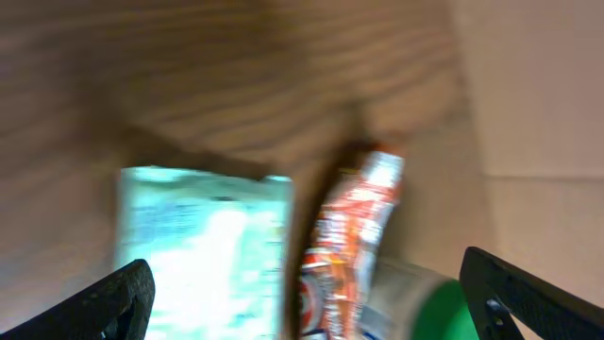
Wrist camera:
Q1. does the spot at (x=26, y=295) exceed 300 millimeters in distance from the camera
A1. no

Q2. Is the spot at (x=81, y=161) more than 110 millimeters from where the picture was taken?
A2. yes

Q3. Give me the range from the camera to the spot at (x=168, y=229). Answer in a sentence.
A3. Measured from the camera, the spot at (x=168, y=229) is 138 millimeters away.

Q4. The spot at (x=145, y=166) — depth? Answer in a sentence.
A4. Looking through the camera, the spot at (x=145, y=166) is about 151 millimeters away.

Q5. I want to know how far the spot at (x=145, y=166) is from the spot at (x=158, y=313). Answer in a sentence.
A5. The direct distance between the spot at (x=145, y=166) and the spot at (x=158, y=313) works out to 69 millimeters.

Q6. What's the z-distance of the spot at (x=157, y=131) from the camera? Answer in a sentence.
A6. The distance from the camera to the spot at (x=157, y=131) is 155 millimeters.

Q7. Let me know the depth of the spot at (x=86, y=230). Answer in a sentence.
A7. The camera is separated from the spot at (x=86, y=230) by 141 millimeters.

